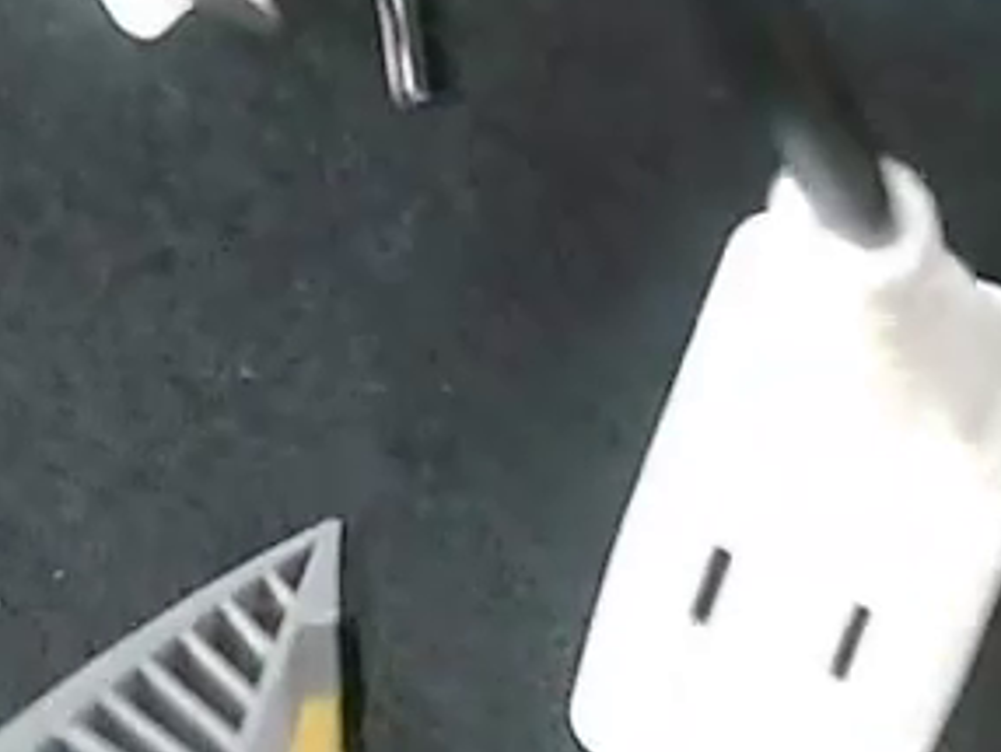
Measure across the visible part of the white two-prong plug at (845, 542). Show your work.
Physical size ≈ 2.5 cm
Opposite edges: (646, 467), (993, 599)
Apparent size = √((993 - 646)² + (599 - 467)²) = 371 px
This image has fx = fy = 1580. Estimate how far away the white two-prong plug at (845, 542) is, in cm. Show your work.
Distance from the camera = focal length × physical size / apparent size = 1580 × 2.5 / 371 = 10.6 cm
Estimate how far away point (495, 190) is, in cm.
12.8
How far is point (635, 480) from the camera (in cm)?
12.6
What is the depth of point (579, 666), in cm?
12.7
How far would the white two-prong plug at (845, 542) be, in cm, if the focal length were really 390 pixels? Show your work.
Distance from the camera = focal length × physical size / apparent size = 390 × 2.5 / 371 = 2.6 cm
